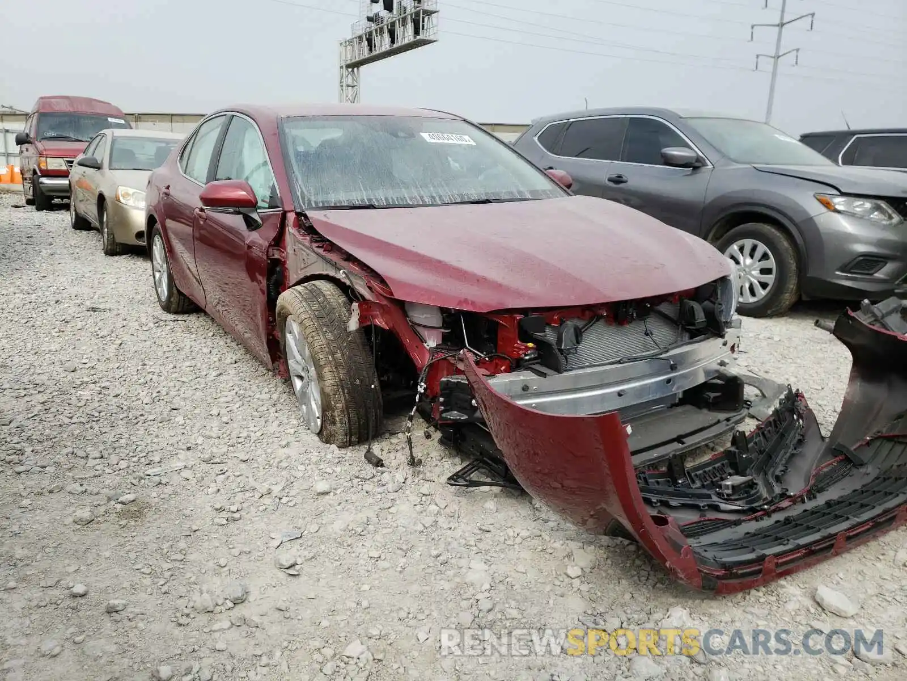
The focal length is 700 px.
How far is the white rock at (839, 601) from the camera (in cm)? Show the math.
Edge pixels: (814, 593), (857, 612)
Actual span ≈ 15.3 cm
Apparent span = sqrt((857 - 814)^2 + (612 - 593)^2) = 47 px
Depth = focal length * actual span / apparent span = 700 * 15.3 / 47 = 227.9 cm
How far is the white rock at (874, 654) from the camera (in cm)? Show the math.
Edge pixels: (854, 653), (892, 657)
Actual span ≈ 11.3 cm
Apparent span = sqrt((892 - 854)^2 + (657 - 653)^2) = 38 px
Depth = focal length * actual span / apparent span = 700 * 11.3 / 38 = 208.2 cm
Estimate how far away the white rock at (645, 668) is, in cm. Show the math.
Edge pixels: (630, 671), (664, 671)
Actual span ≈ 9.9 cm
Apparent span = 664 - 630 = 34 px
Depth = focal length * actual span / apparent span = 700 * 9.9 / 34 = 203.8 cm
